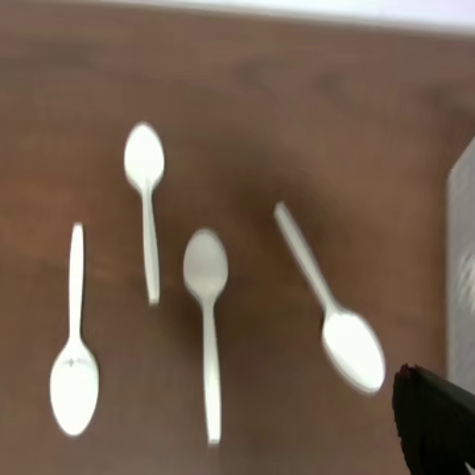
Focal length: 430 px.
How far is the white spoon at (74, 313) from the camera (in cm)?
35.5
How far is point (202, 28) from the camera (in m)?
0.494
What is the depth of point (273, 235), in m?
0.377
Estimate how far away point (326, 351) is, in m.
0.332
